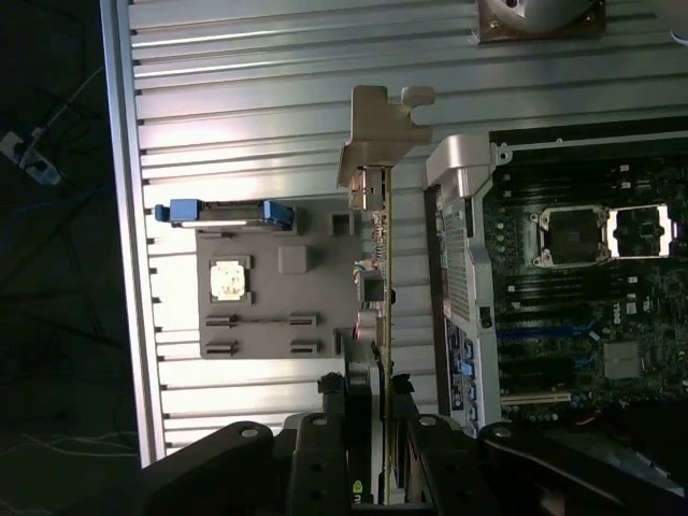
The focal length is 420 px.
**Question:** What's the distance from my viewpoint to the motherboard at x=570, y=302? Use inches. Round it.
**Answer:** 21 in

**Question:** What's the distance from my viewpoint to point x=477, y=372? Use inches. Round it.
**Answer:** 16 in

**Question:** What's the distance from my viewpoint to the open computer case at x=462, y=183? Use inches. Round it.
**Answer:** 15 in

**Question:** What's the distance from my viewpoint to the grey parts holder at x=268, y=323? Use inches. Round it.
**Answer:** 21 in

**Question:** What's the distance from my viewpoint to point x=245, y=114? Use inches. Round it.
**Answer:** 22 in

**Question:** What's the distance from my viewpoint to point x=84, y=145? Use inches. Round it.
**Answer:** 56 in

